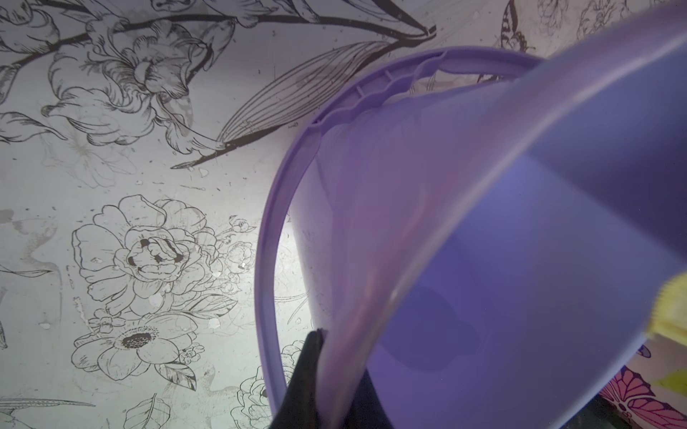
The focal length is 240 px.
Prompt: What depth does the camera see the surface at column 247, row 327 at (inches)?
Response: 10.2 in

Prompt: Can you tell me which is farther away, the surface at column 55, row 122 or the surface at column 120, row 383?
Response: the surface at column 120, row 383

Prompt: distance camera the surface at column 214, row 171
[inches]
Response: 8.3 in

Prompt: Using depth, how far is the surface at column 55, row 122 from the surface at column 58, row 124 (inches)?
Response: 0.1 in

